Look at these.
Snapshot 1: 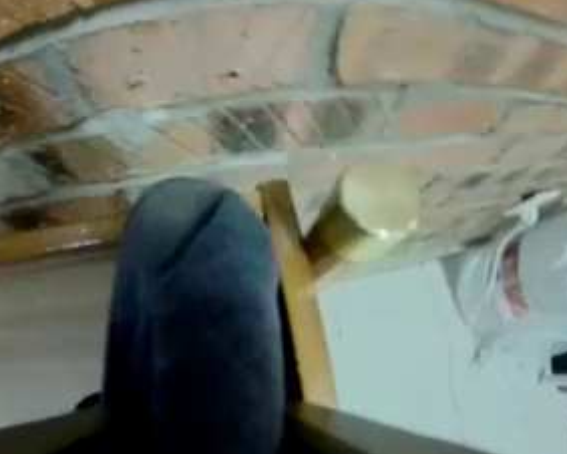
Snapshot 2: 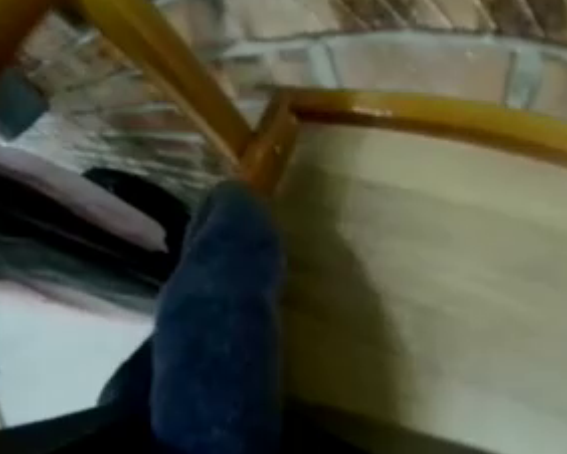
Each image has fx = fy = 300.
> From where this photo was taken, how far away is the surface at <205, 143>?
38.6 cm
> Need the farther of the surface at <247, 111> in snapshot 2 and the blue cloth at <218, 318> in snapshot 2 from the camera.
The surface at <247, 111> in snapshot 2
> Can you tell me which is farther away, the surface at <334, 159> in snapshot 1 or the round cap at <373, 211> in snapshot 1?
The surface at <334, 159> in snapshot 1
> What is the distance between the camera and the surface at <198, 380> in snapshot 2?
6.4 cm
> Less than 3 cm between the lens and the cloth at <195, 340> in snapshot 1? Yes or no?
No
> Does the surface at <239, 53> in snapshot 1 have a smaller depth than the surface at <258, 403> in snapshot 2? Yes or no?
No
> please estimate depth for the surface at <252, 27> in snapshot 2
18.5 cm
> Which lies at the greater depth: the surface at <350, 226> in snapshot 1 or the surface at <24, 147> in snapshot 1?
The surface at <24, 147> in snapshot 1
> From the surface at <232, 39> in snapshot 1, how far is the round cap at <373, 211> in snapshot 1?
9.7 cm
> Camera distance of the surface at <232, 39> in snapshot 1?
11.9 cm
